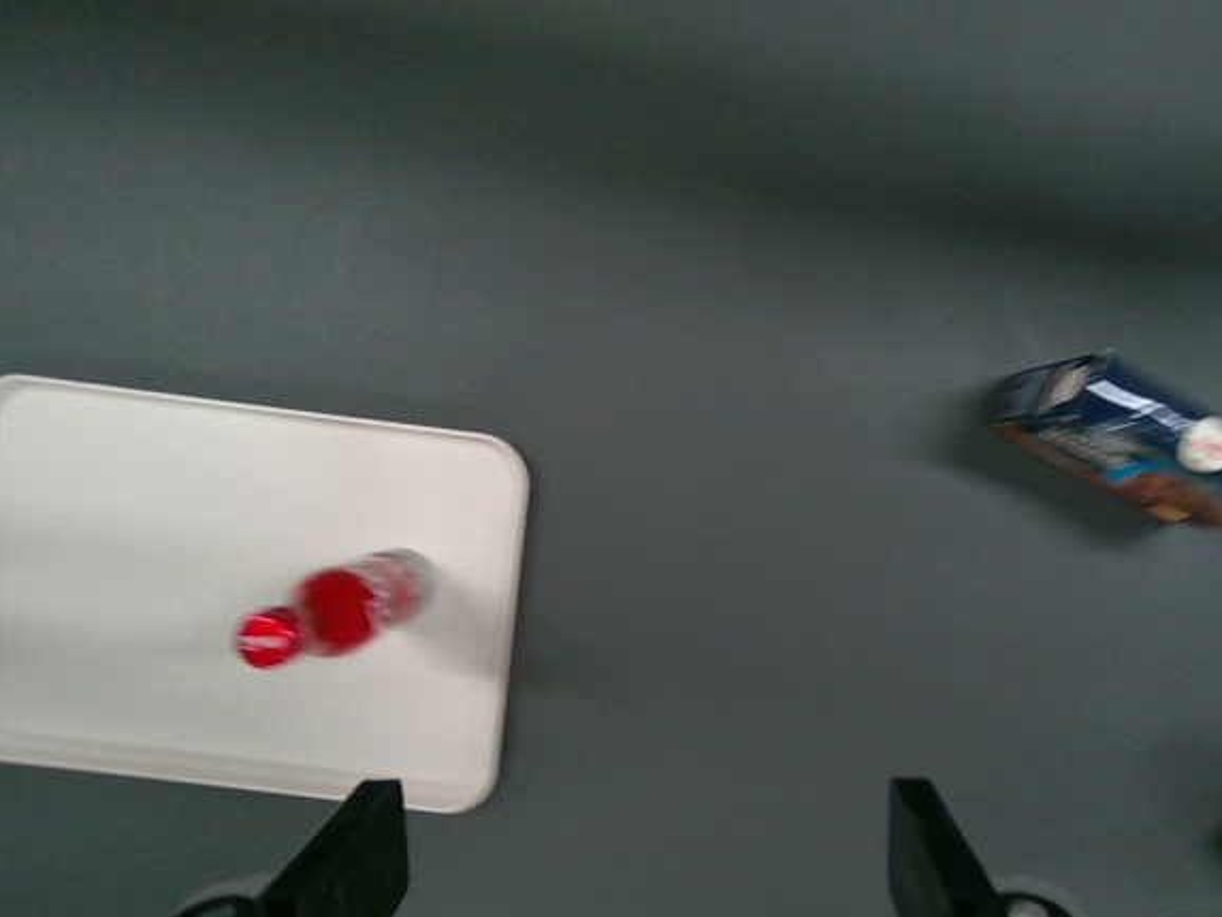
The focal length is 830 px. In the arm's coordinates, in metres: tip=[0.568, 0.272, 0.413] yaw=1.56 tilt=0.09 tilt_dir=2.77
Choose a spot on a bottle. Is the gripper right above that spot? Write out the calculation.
Bottle: at (342, 608)
Going straight down, the gripper lands at: (661, 562)
Gap right in the picture: about -0.169 m
Gap up in the picture: about -0.007 m
Picture right, in the arm's axes = (cos(yaw), sin(yaw)) = (cos(1.56), sin(1.56)) = (0.011, 1.000)
Picture up, in the arm's axes = (-sin(yaw), cos(yaw)) = (-1.000, 0.011)
Move = gap right * picture right + gap up * picture up = -0.169 * (0.011, 1.000) + (-0.007) * (-1.000, 0.011) = (0.005, -0.169) m
Target = tip + move = (0.568, 0.272) + (0.005, -0.169) = (0.573, 0.103) m
Length of the move = sqrt(0.005^2 + (-0.169)^2) = 0.169 m
Lined up (within 0.02 m)? 0.169 >= 0.02, so no
